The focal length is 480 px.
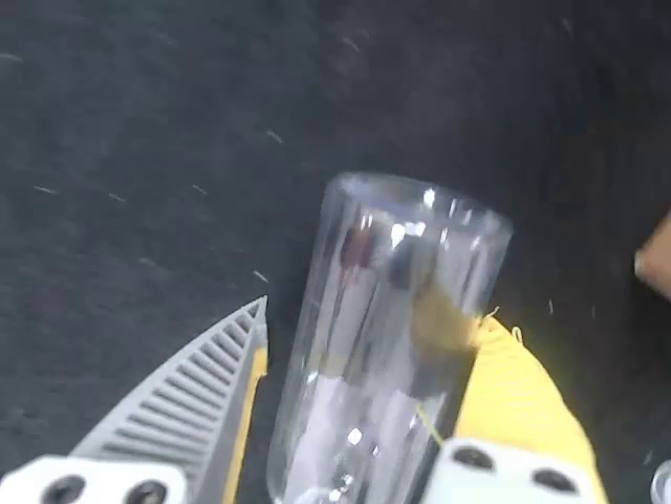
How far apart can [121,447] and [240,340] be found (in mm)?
38

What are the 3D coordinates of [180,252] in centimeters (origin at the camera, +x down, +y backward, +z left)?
(0.2, -13.8, 4.1)

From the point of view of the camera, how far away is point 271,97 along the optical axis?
12.5 centimetres

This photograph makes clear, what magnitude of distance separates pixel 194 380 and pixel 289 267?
50 millimetres

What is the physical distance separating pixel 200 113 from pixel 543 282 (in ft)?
0.36

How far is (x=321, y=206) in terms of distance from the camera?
0.435ft

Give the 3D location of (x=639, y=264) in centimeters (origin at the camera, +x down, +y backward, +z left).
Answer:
(0.6, -14.3, -9.4)

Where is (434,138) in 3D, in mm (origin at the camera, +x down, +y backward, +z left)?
(-29, -130, -30)

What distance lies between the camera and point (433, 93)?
0.414 feet

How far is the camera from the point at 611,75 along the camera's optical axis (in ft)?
0.41

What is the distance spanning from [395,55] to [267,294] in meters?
0.07

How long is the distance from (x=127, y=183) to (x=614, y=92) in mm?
134

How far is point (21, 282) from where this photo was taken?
0.14 metres

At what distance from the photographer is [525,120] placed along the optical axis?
12.9 cm

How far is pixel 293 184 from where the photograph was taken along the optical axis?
5.22 inches

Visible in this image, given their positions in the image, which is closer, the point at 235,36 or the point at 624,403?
the point at 235,36

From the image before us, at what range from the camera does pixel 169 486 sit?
0.07 meters

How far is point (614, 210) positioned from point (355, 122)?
8.0 centimetres

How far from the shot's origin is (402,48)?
0.12 meters
